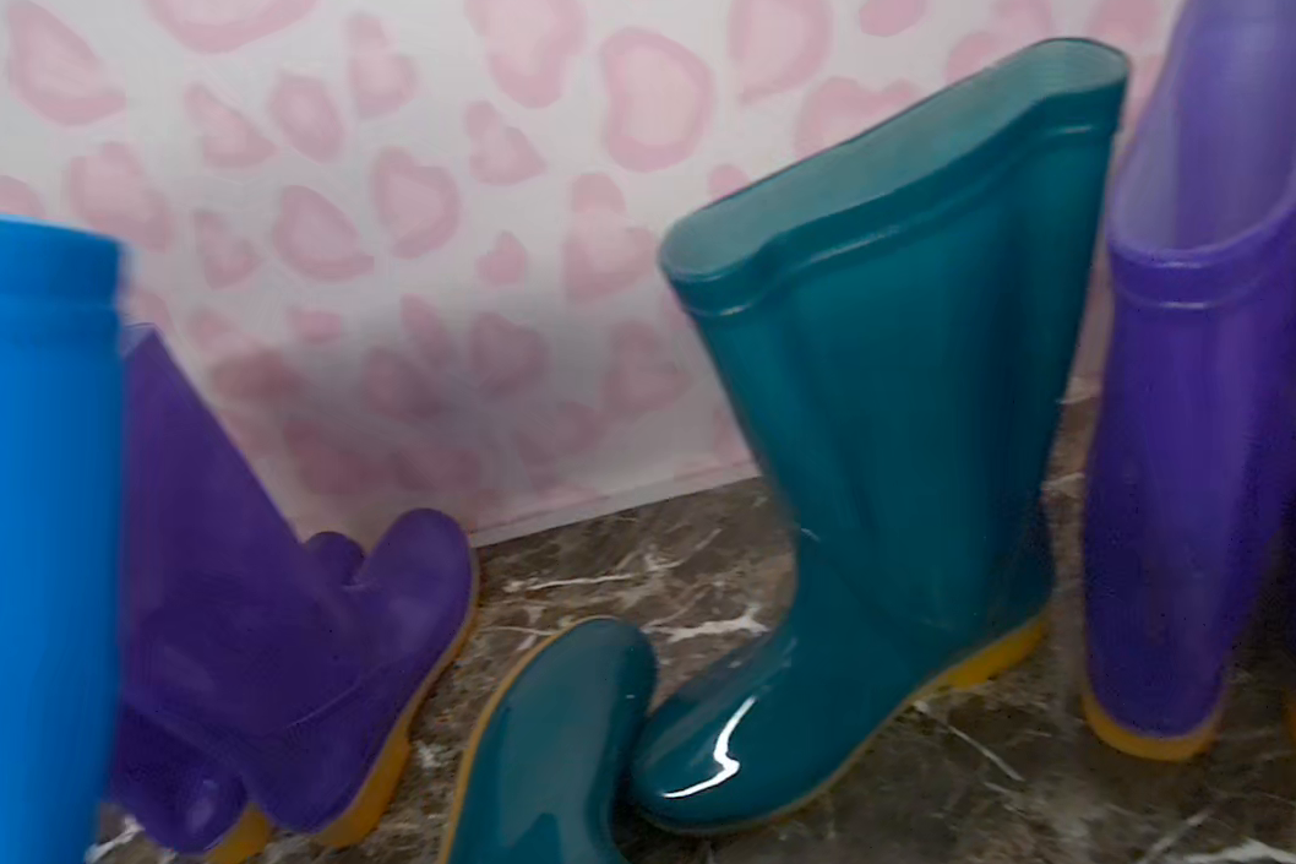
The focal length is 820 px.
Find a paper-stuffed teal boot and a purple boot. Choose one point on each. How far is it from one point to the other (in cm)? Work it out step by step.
Paper-stuffed teal boot: at (882, 281), depth ≈ 26.8 cm
Purple boot: at (286, 648), depth ≈ 46.0 cm
Gap across the image ≈ 31.5 cm
Depth gap = 46.0 - 26.8 = 19.2 cm
Distance = √(gap across the image² + depth gap²) = √(31.5² + 19.2²) = 36.9 cm
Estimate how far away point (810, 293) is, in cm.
26.5
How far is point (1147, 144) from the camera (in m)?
0.23
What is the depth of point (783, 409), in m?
0.29
